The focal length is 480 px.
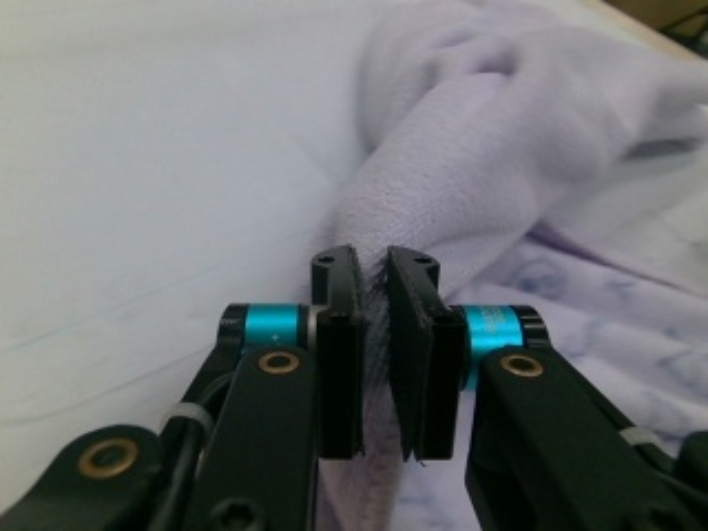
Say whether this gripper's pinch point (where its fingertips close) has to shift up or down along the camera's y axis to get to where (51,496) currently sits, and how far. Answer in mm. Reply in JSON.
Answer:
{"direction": "down", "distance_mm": 16}

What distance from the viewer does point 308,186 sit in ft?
0.63

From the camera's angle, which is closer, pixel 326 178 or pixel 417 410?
pixel 417 410

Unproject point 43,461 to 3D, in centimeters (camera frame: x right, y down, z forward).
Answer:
(-7.5, 4.7, 11.0)

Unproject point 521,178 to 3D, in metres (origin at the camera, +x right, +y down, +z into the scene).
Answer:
(0.059, -0.031, 0.175)

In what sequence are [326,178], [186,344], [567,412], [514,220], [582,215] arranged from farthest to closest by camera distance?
1. [582,215]
2. [326,178]
3. [514,220]
4. [186,344]
5. [567,412]

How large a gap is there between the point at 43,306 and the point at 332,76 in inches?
7.03

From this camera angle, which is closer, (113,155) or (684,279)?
(113,155)

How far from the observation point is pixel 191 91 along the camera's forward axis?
8.43 inches

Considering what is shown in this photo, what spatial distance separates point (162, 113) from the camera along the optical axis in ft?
0.66

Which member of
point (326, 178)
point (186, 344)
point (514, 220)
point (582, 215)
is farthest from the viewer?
point (582, 215)

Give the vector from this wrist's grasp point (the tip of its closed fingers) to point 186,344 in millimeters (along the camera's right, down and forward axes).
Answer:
(-51, 16, 24)

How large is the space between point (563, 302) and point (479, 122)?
7.2cm

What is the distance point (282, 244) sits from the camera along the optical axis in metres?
0.17

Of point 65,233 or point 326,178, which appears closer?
point 65,233

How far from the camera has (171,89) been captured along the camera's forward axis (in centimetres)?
21.2

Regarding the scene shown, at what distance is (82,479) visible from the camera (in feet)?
0.16

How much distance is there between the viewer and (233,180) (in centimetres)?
18.5

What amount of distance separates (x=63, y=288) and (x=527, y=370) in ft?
0.43

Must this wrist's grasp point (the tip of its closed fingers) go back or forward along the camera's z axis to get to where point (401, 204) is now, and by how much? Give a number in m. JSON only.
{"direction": "forward", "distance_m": 0.025}

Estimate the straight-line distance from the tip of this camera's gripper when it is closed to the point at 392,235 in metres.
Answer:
0.03

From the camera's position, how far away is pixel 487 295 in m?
0.17

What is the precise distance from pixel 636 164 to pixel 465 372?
23.6 centimetres

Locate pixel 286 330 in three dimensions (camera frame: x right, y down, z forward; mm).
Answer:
(-12, 11, 82)

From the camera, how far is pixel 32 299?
0.13 metres

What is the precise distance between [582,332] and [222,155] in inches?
5.95

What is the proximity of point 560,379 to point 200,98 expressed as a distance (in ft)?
0.65
